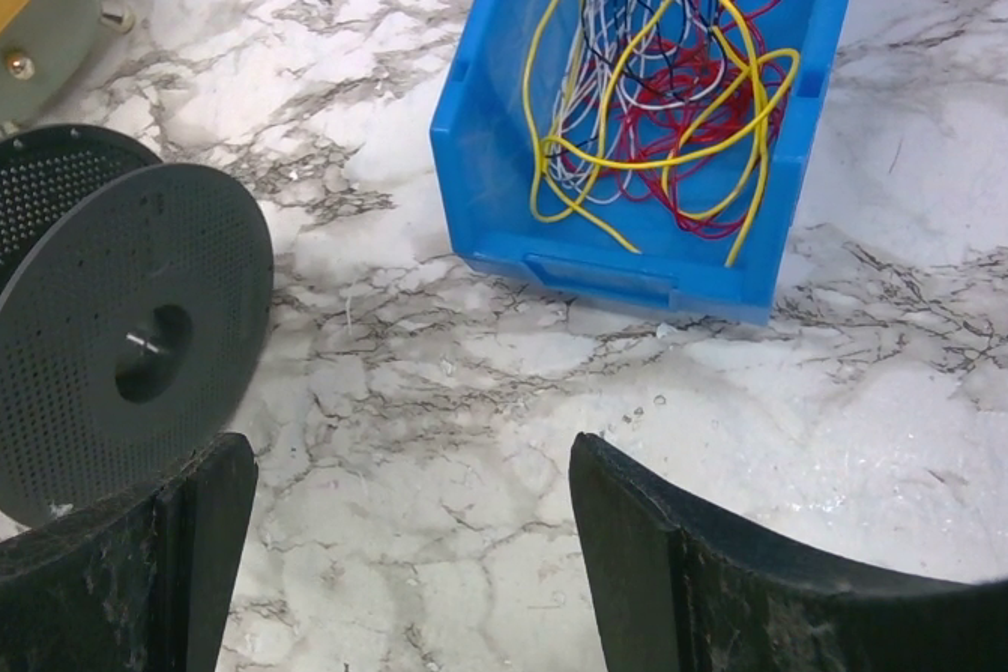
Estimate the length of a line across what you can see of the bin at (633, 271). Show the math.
True size ≈ 15.1 cm
Opposite edges: (439, 100), (808, 164)
Apparent size = sqrt((808 - 439)^2 + (164 - 100)^2) = 375 px
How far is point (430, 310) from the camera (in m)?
0.399
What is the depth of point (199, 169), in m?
0.300
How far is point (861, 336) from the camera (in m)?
0.303
